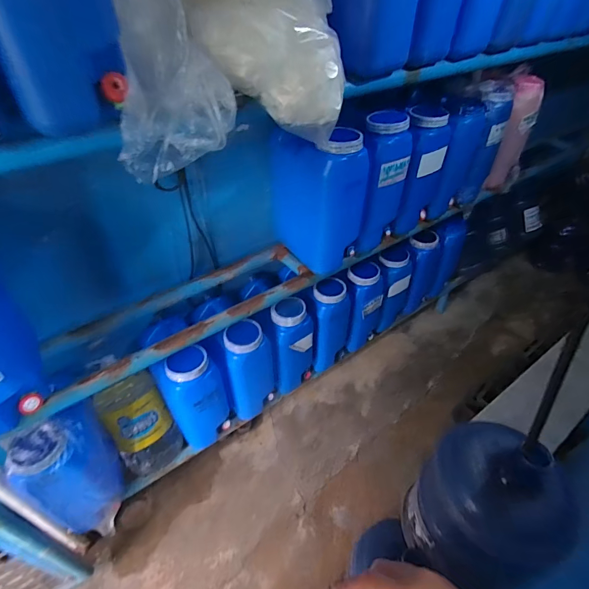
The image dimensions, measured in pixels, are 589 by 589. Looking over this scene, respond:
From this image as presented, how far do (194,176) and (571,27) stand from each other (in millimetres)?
1500

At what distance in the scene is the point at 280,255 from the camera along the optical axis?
1.251 meters

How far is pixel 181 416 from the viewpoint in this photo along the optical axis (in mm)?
1111

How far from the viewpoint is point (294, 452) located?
1.448 meters

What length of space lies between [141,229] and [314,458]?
1068 mm

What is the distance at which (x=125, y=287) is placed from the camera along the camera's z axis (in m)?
1.051

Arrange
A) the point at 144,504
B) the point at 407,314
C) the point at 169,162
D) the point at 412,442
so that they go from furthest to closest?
1. the point at 407,314
2. the point at 412,442
3. the point at 144,504
4. the point at 169,162

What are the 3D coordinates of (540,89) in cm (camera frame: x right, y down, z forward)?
(95.6, -79.4, 140.7)

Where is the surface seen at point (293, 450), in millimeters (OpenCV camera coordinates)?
(-5, 626, 1452)

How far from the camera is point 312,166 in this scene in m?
0.977

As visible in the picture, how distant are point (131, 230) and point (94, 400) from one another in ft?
1.970

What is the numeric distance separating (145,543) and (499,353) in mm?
1773

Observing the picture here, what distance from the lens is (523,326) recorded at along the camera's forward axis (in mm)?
1871

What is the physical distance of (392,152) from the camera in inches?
40.60

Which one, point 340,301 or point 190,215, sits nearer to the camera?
point 190,215

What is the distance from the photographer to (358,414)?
1.577m

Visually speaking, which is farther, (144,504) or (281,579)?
(144,504)

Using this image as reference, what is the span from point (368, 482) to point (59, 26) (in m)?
1.523

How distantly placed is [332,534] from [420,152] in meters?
1.301

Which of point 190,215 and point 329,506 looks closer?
point 190,215

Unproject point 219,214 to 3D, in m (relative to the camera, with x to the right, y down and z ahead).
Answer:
(-0.245, -0.260, 1.178)

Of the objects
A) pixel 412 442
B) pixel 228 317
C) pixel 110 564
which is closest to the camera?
pixel 228 317

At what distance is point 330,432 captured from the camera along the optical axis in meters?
1.523
